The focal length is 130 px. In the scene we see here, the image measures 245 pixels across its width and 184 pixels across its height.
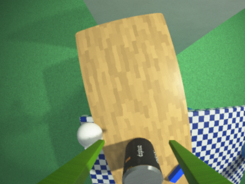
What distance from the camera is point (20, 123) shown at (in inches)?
51.86

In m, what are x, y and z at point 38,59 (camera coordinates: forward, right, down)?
(1.262, -0.958, -0.379)

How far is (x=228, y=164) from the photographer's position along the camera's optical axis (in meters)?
0.27

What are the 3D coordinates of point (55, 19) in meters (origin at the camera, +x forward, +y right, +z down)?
(1.233, -0.789, -0.846)

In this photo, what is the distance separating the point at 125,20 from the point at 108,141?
0.942 feet

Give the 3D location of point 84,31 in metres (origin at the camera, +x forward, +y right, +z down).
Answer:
(0.288, -0.094, -0.148)

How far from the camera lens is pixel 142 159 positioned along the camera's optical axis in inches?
7.18

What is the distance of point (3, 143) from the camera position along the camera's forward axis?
4.521ft

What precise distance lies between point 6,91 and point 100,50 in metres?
1.90

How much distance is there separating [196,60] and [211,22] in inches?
30.90

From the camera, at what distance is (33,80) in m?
1.27

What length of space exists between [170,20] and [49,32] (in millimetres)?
1349

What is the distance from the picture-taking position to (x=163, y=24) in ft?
0.89

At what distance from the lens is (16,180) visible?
1.40 m

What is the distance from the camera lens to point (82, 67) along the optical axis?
0.29m

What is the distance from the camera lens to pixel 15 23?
1.29m
